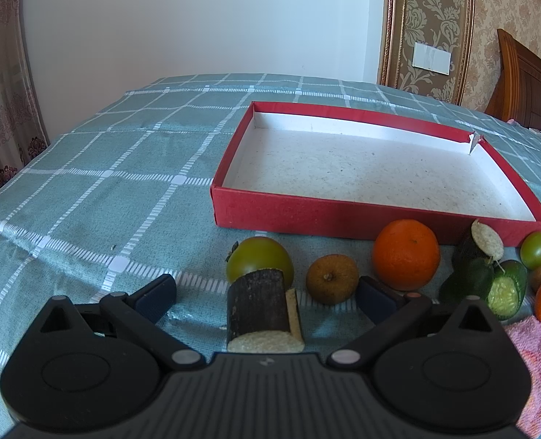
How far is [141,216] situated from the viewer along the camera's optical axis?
0.655 ft

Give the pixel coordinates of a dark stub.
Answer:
(258, 307)

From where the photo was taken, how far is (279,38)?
71.0cm

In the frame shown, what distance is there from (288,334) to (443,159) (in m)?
0.30

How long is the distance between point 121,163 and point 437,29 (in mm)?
996

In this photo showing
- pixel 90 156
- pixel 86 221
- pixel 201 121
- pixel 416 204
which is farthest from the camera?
pixel 201 121

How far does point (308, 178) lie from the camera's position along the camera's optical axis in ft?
0.77

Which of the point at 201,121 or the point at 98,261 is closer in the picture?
the point at 98,261

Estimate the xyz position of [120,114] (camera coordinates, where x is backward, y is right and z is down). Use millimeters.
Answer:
(-395, -259, -181)

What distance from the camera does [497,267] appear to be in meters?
0.13

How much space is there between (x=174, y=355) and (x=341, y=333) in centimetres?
9.8

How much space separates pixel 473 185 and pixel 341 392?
0.30 metres

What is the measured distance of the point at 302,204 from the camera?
0.529ft

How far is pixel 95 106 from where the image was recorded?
0.74 meters

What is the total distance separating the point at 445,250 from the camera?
0.570 feet

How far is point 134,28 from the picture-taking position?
60.9 cm

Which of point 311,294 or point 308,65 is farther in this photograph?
point 308,65

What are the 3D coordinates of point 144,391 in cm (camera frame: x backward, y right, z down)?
(-4.5, -2.7, 3.7)
